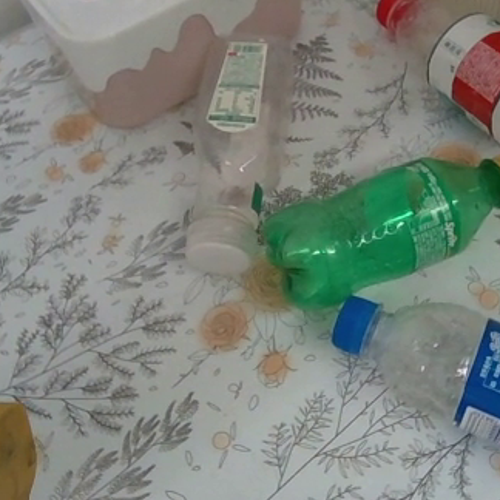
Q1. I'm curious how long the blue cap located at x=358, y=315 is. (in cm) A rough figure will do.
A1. 3

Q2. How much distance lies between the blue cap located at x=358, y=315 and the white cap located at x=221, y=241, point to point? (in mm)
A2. 88

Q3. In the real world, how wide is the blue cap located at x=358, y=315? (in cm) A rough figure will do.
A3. 2

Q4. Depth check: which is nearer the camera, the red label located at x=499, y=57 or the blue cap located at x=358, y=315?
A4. blue cap

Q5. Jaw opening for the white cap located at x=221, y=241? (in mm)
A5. 40

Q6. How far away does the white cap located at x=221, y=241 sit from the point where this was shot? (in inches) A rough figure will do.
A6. 14

